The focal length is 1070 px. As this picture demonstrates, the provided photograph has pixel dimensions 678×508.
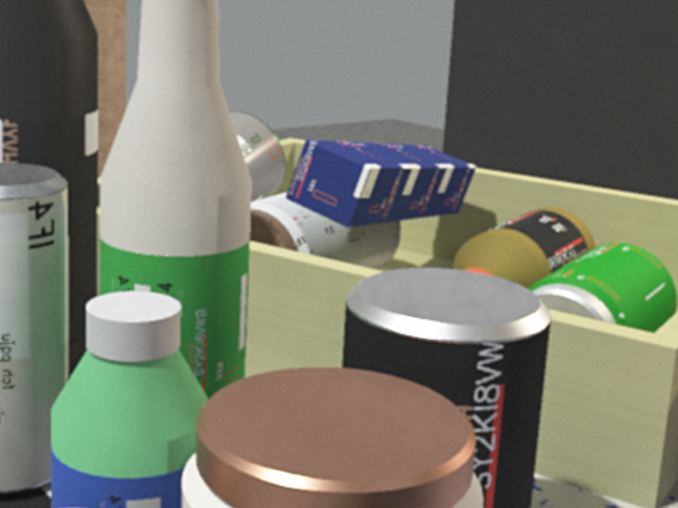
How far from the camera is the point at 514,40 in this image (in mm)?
1096

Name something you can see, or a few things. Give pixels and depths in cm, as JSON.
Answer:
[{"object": "box", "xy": [378, 182], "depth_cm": 61.3}, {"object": "can", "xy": [0, 321], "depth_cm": 42.4}, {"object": "bottle", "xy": [132, 444], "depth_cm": 32.7}]

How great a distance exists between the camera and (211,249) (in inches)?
15.96

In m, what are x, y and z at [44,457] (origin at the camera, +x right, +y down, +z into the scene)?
(-0.124, 0.086, 0.450)

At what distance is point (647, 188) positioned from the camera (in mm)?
1007

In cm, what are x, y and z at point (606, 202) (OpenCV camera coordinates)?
(18.7, -3.6, 75.2)

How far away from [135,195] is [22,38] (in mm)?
114

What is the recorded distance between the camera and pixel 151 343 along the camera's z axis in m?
0.332

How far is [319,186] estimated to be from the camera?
607 millimetres

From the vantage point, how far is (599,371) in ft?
1.551

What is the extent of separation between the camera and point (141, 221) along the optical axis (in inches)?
15.67

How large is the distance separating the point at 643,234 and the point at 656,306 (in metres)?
0.152

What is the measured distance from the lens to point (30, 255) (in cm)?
42.2
